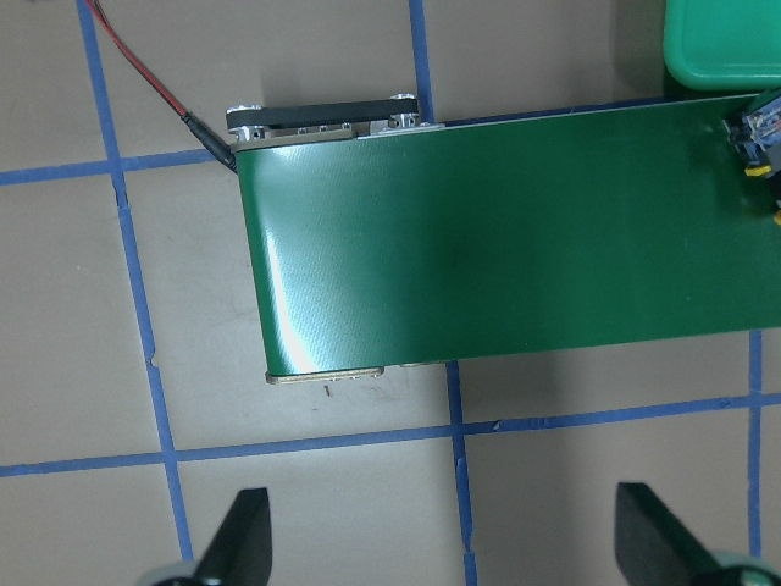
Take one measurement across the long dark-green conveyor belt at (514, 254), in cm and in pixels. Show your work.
Real size ≈ 14.7 cm
Edge pixels: (501, 123), (525, 351)
Apparent size = sqrt((525 - 501)^2 + (351 - 123)^2) = 229 px
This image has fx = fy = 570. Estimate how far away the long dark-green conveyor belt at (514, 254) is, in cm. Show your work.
Distance from the camera = focal length * real size / apparent size = 570 * 14.7 / 229 = 36.6 cm
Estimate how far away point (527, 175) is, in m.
0.36
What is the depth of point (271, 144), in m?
0.35
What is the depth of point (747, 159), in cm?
35.1
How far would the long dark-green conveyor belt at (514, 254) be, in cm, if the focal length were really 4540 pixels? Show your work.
Distance from the camera = focal length * real size / apparent size = 4540 * 14.7 / 229 = 291.4 cm
